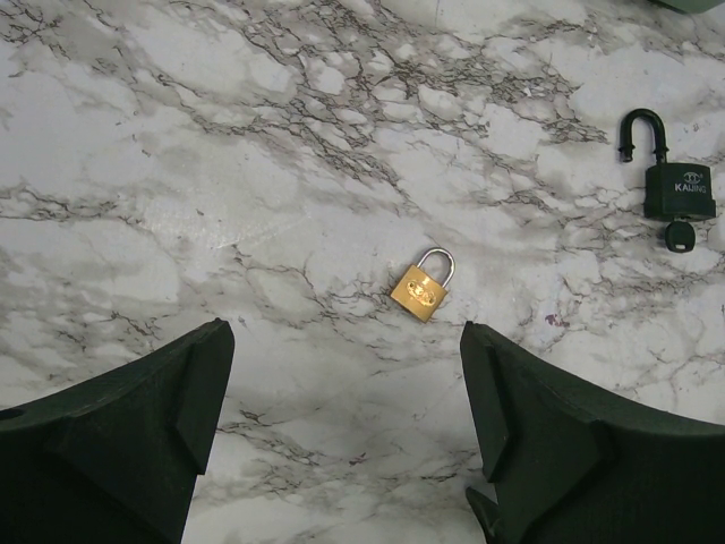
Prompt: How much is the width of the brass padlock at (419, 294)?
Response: 3.6 cm

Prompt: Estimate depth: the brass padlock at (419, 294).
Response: 34.0 cm

